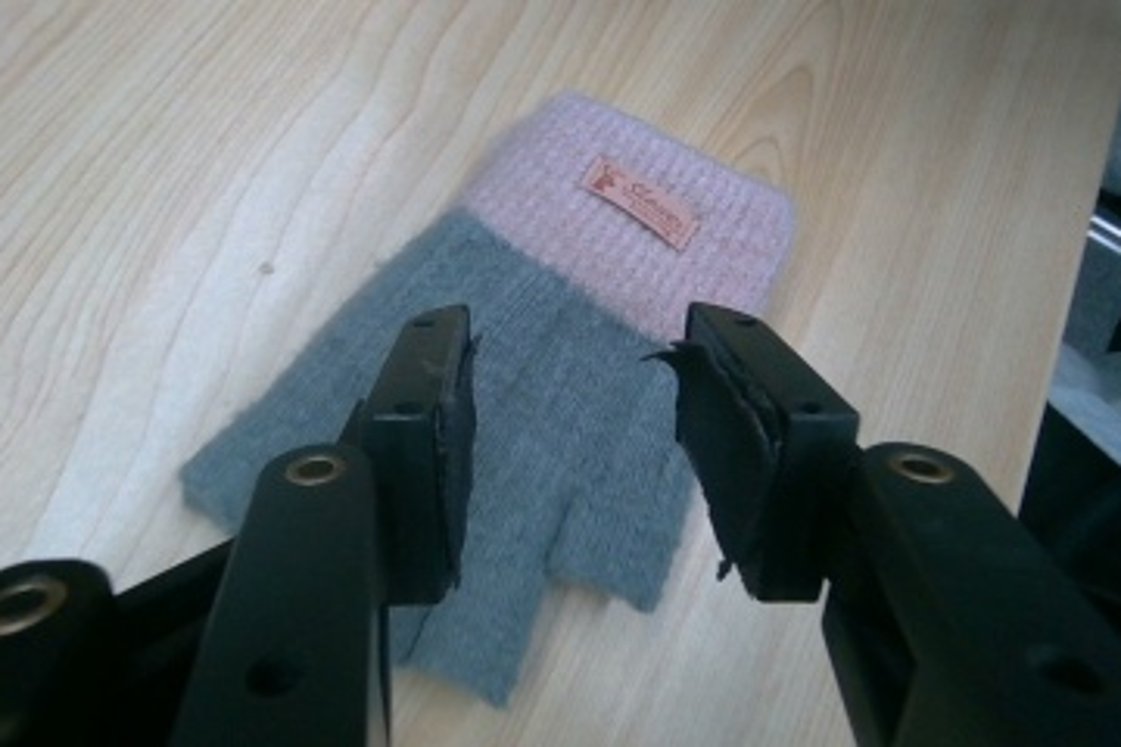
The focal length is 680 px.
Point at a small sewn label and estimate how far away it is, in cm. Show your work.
Pixel: (621, 188)
Edges: (593, 168), (692, 233)
Apparent size = √((692 - 593)² + (233 - 168)²) = 118 px
Physical size ≈ 3.1 cm
Depth = focal length × physical size / apparent size = 680 × 3.1 / 118 = 17.9 cm
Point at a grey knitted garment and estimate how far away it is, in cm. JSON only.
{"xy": [574, 403], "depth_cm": 17.6}
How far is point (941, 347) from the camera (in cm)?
21.7
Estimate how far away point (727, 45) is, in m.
0.244
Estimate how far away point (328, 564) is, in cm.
6.0
